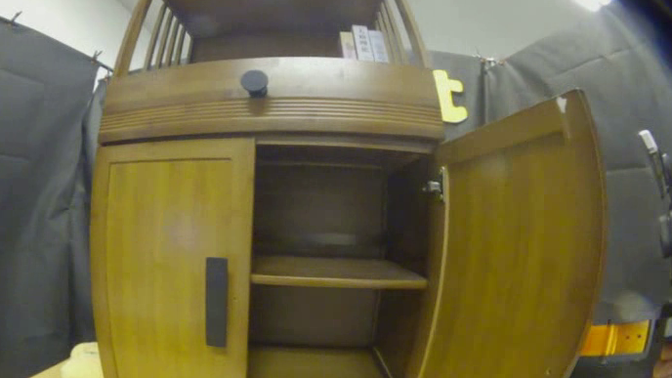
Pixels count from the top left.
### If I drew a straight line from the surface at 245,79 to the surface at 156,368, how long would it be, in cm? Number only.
58.6

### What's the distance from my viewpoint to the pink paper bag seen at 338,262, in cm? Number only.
pink paper bag not visible

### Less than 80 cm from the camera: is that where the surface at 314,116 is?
yes

